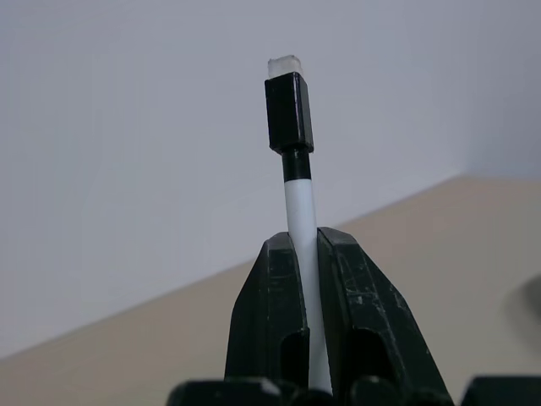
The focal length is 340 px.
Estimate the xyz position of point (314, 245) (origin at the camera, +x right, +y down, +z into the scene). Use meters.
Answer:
(0.012, 0.011, 0.094)

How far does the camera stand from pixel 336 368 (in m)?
0.067

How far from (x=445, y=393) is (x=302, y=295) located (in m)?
0.029

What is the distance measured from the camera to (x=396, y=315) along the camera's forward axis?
6.3cm

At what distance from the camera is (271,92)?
0.341 feet

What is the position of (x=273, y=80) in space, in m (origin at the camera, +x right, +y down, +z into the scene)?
(0.001, -0.040, 0.104)

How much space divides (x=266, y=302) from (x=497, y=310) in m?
0.398

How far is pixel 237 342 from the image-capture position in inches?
2.45

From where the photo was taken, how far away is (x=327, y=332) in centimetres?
7.7

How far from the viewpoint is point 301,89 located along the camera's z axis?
0.336 ft

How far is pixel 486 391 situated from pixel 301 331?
0.093 feet

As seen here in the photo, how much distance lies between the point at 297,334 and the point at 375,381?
0.014m

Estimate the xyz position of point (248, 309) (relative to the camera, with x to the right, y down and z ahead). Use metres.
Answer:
(-0.005, 0.021, 0.067)

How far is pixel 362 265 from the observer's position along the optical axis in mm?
74

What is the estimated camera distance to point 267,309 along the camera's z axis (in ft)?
0.207

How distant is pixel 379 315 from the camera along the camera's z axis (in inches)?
2.44
